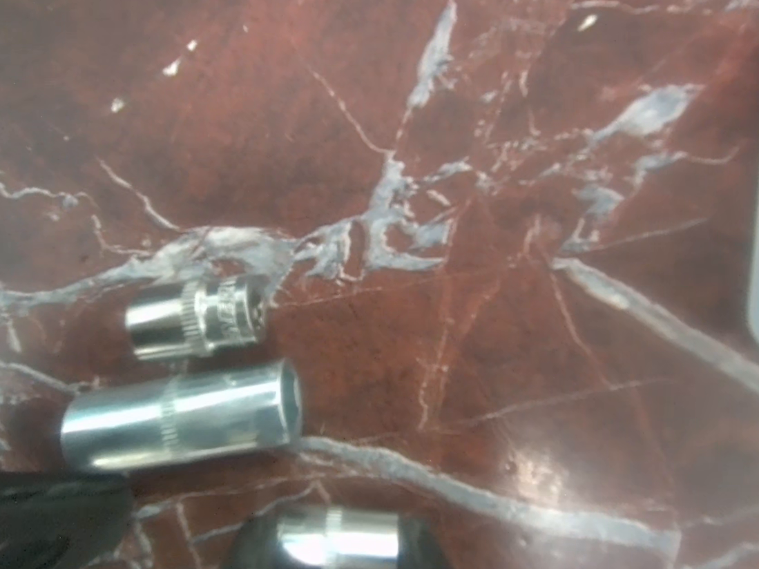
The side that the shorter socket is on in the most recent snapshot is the left.
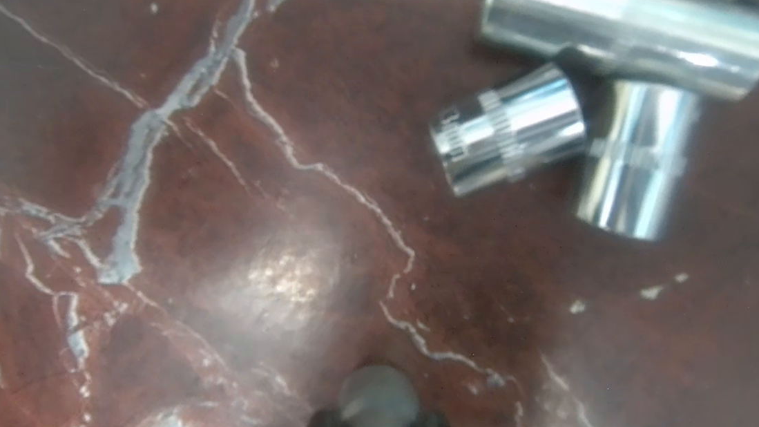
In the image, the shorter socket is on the right.
